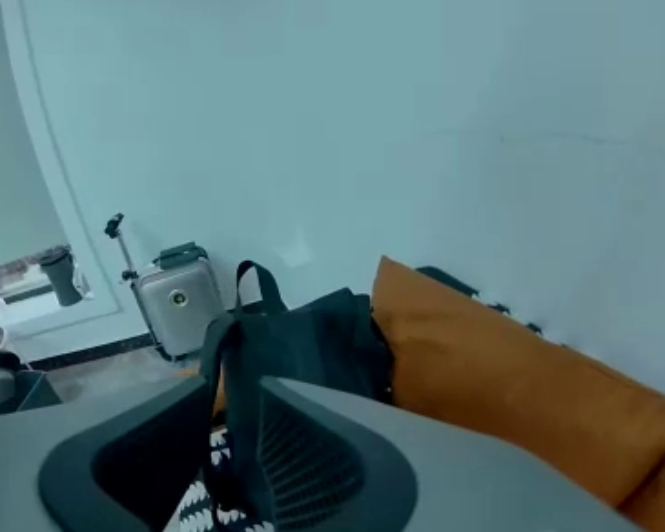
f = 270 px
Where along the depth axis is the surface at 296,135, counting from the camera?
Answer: 106.6 centimetres
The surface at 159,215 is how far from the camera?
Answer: 112.1 centimetres
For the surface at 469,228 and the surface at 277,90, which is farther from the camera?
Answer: the surface at 277,90
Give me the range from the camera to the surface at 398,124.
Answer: 63.1 centimetres
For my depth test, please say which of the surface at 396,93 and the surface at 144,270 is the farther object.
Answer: the surface at 144,270
